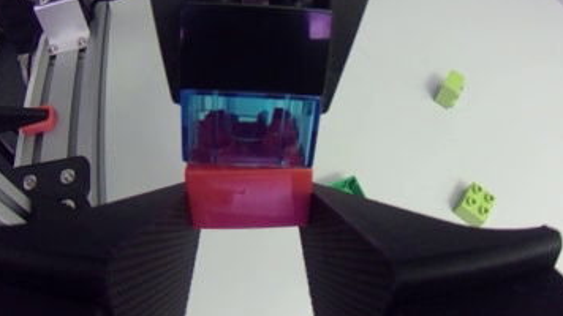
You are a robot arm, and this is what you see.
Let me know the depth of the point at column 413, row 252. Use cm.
The point at column 413, row 252 sits 5.1 centimetres from the camera.
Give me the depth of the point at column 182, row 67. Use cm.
Measured from the camera, the point at column 182, row 67 is 8.1 centimetres away.
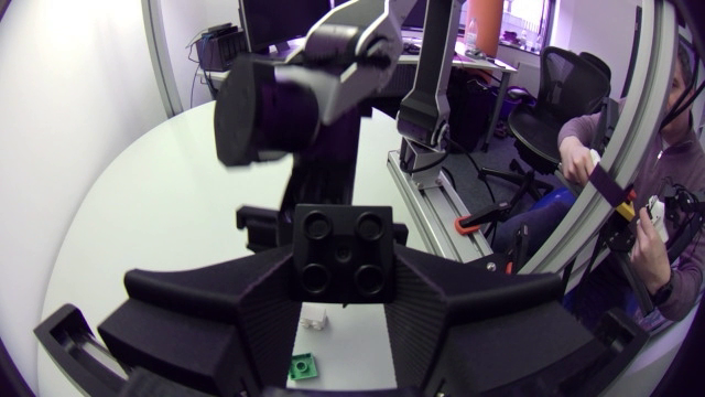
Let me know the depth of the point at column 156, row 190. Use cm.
The point at column 156, row 190 sits 47.1 centimetres from the camera.
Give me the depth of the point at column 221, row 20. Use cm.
Measured from the camera, the point at column 221, row 20 is 148.6 centimetres away.
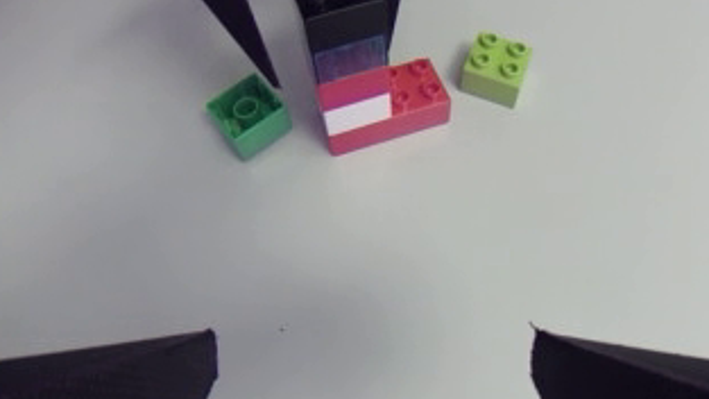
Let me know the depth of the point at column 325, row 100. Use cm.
The point at column 325, row 100 sits 22.1 centimetres from the camera.
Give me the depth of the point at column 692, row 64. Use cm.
Measured from the camera, the point at column 692, row 64 is 27.3 centimetres away.
